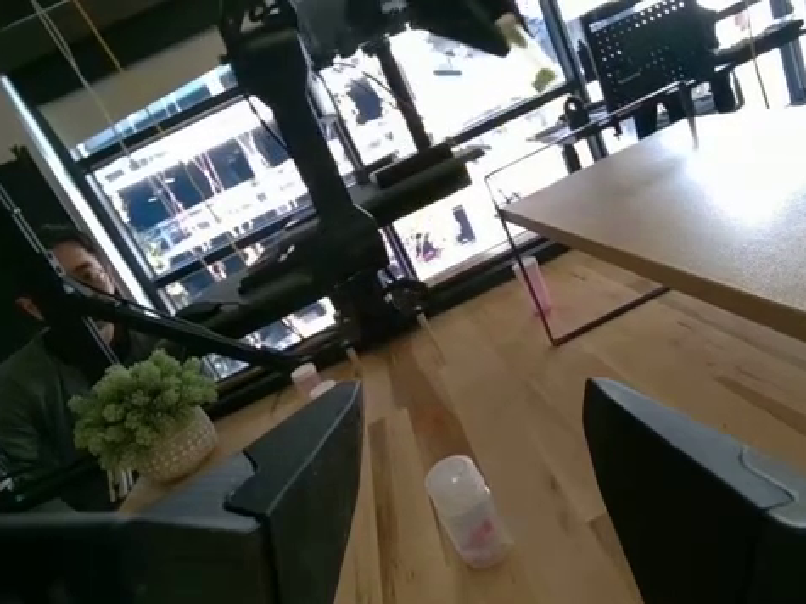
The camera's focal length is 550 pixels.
In the approach direction, what's the distance between the fingertips and the bottle at 458,491? ~16.3 centimetres
Is the bottle at 458,491 higher or lower than the gripper's aim point in the wrist camera, and by what distance? down: 15.4 centimetres
